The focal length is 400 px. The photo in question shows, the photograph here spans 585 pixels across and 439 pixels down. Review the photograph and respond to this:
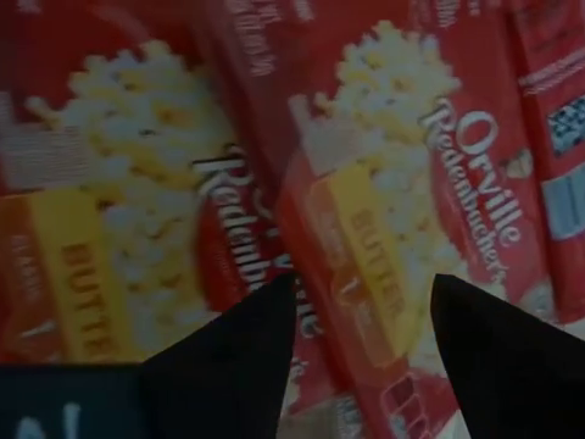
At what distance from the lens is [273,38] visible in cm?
10.4

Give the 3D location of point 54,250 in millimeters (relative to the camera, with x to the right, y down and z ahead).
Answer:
(-54, 7, 94)

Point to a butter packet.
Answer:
(414, 207)

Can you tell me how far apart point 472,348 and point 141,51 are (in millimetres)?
101

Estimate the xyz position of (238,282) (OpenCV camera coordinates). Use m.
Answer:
(-0.015, 0.017, 0.110)

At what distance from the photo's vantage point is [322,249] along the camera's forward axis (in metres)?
0.11

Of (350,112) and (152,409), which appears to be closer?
(152,409)

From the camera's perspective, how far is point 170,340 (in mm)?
107

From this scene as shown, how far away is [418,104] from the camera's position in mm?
122

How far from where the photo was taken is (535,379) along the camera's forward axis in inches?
2.25

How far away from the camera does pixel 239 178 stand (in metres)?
0.11

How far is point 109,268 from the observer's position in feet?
0.32

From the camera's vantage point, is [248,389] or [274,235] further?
[274,235]

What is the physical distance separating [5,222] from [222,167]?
0.05m

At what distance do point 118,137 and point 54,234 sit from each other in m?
0.03

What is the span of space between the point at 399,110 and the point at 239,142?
0.05 m

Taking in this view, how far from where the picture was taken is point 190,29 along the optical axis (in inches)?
4.03

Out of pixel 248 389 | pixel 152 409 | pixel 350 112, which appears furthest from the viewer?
pixel 350 112
